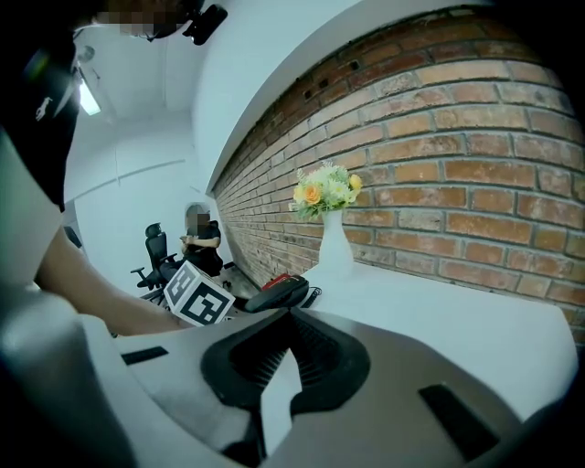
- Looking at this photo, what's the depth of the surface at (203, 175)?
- 163 centimeters.
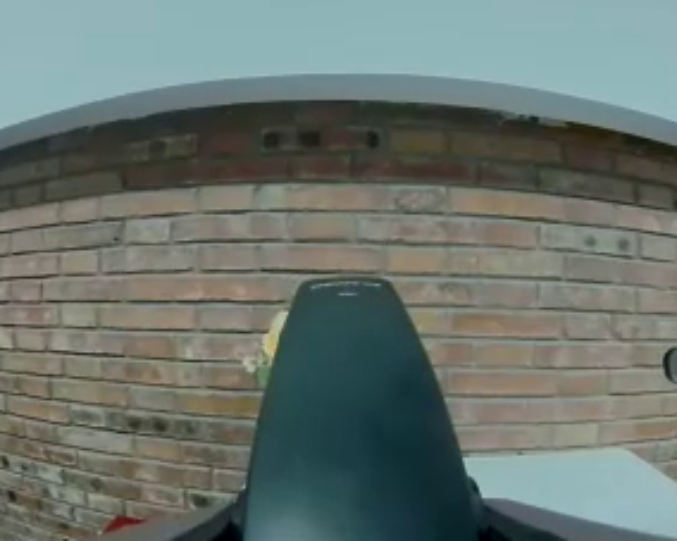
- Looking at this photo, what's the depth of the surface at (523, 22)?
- 53 centimeters.
